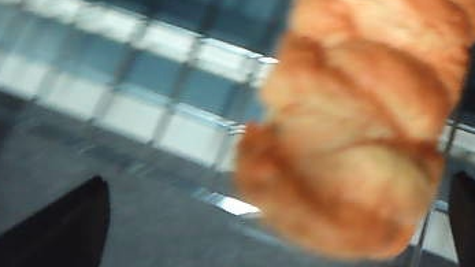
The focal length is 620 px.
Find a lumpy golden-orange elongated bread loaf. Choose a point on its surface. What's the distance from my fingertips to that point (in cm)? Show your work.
Where the fingertips would meet: at (282, 195), depth ≈ 12.3 cm
Lumpy golden-orange elongated bread loaf: at (341, 169), depth ≈ 15.9 cm
Ahead = object depth − fingertip depth = 15.9 − 12.3 = 3.6 cm
Right of the fingertips ≈ 1.5 cm
Down from the fingertips ≈ 0.2 cm
Straight-line distance = √(ahead² + right² + down²) = √(3.6² + 1.5² + 0.2²) = 3.9 cm
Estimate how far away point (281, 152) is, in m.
0.16
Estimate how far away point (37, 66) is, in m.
0.30
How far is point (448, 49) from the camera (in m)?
0.17
